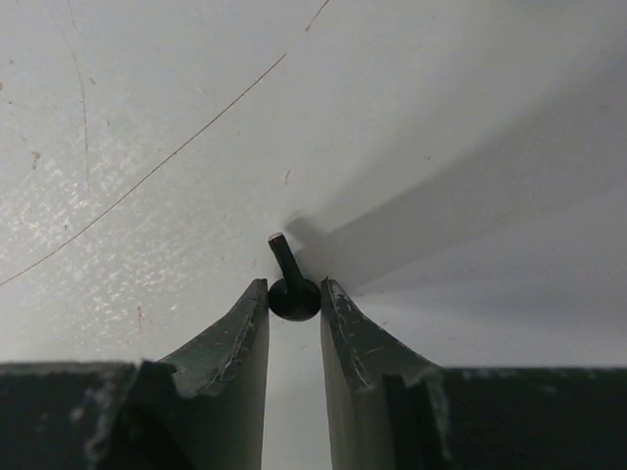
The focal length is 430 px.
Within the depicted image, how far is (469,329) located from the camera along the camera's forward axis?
14.8 centimetres

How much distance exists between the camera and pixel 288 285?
14.6 cm

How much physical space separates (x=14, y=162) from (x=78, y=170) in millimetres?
27

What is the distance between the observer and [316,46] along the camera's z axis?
0.12 meters

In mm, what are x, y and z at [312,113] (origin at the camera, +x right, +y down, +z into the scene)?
(-1, -36, 126)

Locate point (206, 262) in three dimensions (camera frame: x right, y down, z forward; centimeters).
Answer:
(-4.0, 1.0, 15.8)

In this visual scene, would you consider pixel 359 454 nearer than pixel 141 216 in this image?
Yes

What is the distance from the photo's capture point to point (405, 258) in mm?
141

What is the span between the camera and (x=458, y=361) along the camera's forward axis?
0.510ft

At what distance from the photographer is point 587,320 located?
0.454 ft

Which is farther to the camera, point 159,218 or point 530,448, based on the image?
point 159,218

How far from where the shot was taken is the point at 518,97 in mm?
114

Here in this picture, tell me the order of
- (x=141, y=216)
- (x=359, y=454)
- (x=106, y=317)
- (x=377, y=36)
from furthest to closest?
1. (x=106, y=317)
2. (x=141, y=216)
3. (x=377, y=36)
4. (x=359, y=454)

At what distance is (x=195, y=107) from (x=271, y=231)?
0.05m

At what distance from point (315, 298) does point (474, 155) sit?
6.9 cm

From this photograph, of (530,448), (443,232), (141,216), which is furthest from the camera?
(141,216)

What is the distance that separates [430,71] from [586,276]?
7.8 cm

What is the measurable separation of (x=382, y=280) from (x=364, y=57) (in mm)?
71

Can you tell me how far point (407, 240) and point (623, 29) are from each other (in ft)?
0.24

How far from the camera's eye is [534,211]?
0.13 meters

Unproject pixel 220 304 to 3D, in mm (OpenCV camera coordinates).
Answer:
(-37, 27, 166)

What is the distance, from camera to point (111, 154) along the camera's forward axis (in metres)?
0.14
